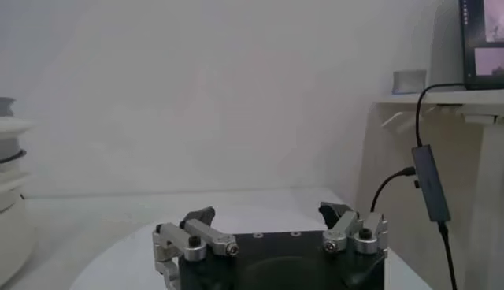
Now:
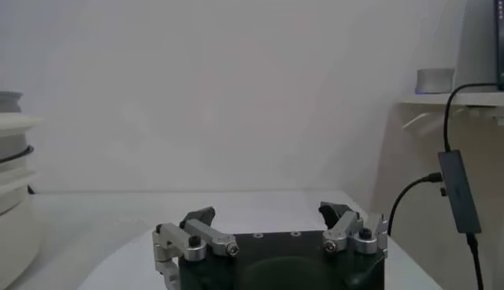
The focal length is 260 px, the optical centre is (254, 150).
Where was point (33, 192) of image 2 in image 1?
[24, 198]
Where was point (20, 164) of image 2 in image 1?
[14, 166]
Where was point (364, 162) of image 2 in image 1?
[346, 160]
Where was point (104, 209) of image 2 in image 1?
[95, 211]
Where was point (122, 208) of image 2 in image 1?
[113, 210]
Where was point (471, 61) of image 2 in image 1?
[442, 63]
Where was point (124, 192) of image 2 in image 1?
[114, 195]
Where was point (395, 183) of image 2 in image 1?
[376, 179]
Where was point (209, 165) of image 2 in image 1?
[198, 166]
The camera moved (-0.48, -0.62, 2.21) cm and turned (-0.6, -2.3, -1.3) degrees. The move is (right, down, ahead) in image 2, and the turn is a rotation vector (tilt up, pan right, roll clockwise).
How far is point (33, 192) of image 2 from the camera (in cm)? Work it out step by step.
Same point in image 1: (24, 198)
Lens distortion: small
Without the rotation = (24, 198) rotated by (0.6, 2.3, 1.3) degrees = (41, 189)
Shift in x = 41 - 33 = 8 px, too small to triangulate
Depth by eye ≈ 59.7 cm
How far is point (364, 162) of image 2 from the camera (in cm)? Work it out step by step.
Same point in image 1: (346, 160)
Lens distortion: small
Without the rotation = (346, 160) rotated by (0.6, 2.3, 1.3) degrees = (358, 160)
Shift in x = 358 - 364 = -6 px, too small to triangulate
Depth by eye ≈ 62.4 cm
